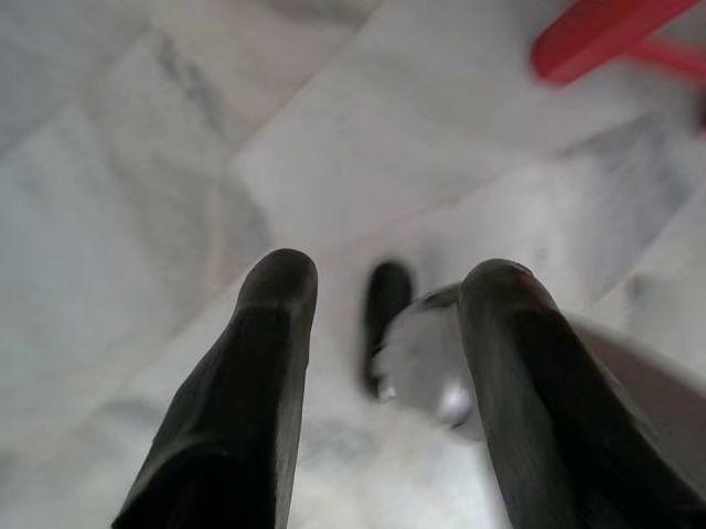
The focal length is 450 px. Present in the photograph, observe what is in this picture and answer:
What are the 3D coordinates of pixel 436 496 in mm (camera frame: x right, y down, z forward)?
(111, 329, 629)

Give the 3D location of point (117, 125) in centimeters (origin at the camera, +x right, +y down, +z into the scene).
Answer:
(-31.7, -18.2, 59.2)

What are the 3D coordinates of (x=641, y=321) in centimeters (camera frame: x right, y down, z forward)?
(42.0, 8.7, 66.1)

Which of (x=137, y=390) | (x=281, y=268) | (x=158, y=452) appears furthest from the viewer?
(x=137, y=390)

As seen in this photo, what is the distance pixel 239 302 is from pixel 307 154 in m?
0.550

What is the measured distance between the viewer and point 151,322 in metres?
0.586

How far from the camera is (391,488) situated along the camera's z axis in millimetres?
622

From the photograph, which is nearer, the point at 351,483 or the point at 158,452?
the point at 158,452

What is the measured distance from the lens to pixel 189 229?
0.592 metres

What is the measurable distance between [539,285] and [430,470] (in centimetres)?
61.0

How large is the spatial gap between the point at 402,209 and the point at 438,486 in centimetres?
39.1

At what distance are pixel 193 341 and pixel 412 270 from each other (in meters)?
0.307

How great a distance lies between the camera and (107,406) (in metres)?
0.580

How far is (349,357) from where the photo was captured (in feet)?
2.009

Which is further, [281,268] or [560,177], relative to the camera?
[560,177]

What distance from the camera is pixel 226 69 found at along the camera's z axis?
0.603m

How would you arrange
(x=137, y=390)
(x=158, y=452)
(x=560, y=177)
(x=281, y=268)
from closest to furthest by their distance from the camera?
1. (x=158, y=452)
2. (x=281, y=268)
3. (x=137, y=390)
4. (x=560, y=177)

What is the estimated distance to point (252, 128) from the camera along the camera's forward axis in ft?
1.982

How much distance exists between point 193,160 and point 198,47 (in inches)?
6.00

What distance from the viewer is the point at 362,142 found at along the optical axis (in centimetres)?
61.9

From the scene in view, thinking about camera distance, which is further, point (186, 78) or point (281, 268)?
point (186, 78)

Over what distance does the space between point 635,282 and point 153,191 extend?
69.4 centimetres

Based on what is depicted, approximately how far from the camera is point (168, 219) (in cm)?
59.0
